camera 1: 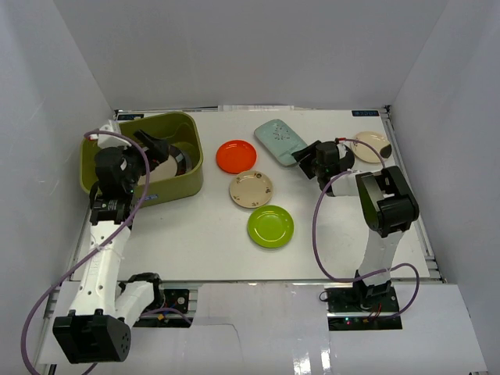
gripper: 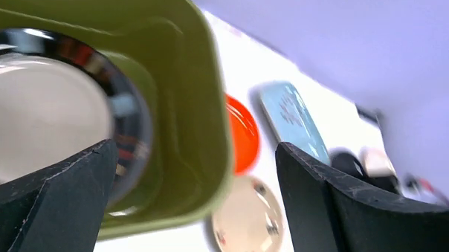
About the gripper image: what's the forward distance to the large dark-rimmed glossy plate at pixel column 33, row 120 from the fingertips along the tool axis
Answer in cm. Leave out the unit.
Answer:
10.7
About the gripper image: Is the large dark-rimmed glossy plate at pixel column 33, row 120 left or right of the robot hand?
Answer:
left
